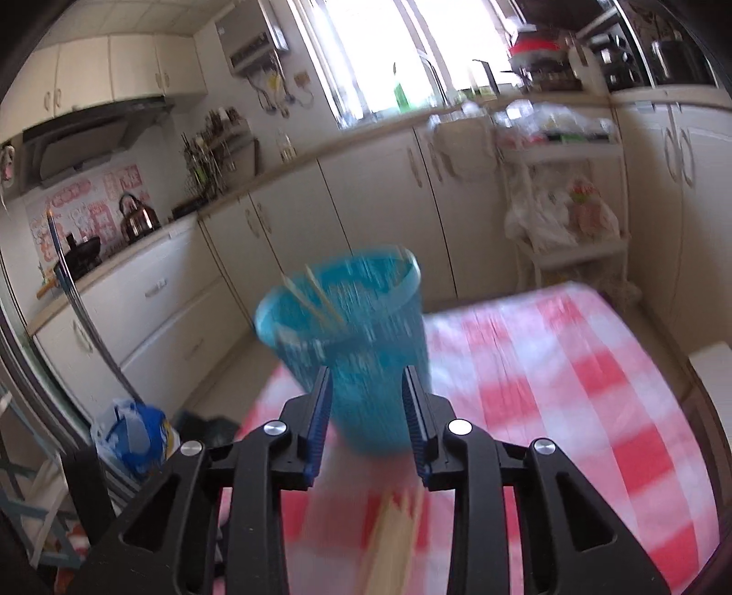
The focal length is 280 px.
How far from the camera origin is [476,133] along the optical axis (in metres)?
0.63

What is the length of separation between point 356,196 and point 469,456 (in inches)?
40.60

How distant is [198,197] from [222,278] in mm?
557

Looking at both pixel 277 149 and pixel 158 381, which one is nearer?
pixel 158 381

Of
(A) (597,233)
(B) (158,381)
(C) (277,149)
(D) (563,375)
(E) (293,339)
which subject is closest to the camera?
(E) (293,339)

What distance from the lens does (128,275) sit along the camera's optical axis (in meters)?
0.86

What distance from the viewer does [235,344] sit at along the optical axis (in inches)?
55.77

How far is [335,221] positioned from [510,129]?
729 mm

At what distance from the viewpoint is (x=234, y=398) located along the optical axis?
1.12 meters

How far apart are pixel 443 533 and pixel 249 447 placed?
18.6 centimetres

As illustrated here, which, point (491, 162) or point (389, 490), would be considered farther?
point (491, 162)

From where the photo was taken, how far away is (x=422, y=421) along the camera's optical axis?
82mm

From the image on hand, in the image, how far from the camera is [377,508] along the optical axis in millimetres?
195

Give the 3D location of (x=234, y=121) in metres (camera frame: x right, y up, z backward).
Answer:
(-0.842, 1.174, -1.349)

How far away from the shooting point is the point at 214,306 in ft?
4.28

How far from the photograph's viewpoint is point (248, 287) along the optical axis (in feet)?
4.59

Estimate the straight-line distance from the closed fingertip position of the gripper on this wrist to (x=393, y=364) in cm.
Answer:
5.9

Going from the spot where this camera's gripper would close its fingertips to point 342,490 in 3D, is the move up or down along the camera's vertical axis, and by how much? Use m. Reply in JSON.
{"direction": "down", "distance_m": 0.133}

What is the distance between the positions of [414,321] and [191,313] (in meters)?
1.32

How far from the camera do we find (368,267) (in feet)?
0.87

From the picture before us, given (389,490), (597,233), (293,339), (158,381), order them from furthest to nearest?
(158,381) → (597,233) → (389,490) → (293,339)

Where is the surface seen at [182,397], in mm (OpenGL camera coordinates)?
(-852, -416, -1040)

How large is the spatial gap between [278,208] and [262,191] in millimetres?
109

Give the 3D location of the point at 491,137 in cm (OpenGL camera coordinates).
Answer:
(34.0, 46.7, -61.9)

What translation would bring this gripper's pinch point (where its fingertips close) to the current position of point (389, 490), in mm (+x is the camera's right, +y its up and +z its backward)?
(17, -125, -80)

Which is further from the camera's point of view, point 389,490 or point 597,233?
point 597,233

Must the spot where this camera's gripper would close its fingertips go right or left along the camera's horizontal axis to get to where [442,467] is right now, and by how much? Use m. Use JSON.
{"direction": "right", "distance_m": 0.019}
